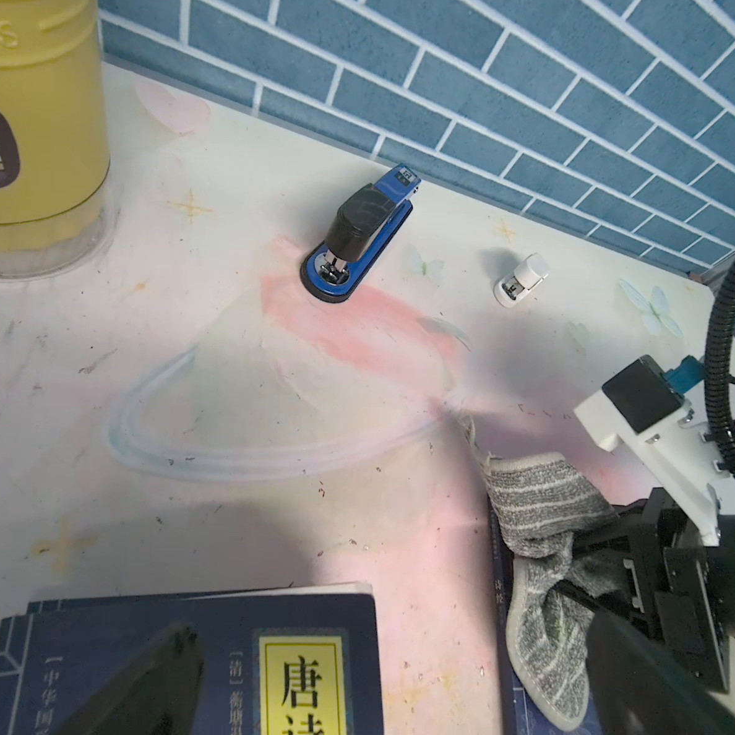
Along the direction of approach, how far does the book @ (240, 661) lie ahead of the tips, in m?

0.027 m.

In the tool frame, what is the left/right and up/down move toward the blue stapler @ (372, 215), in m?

Left: 0.015 m, up: 0.059 m.

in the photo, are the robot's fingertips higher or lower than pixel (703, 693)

Higher.

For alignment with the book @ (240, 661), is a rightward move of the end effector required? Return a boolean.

False

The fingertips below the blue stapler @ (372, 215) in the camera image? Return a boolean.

True.

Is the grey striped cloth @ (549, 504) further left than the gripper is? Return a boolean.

False

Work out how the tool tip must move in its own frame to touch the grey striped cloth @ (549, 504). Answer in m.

Right: 0.091 m, down: 0.079 m, forward: 0.127 m.

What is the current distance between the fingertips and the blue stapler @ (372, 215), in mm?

249 mm.

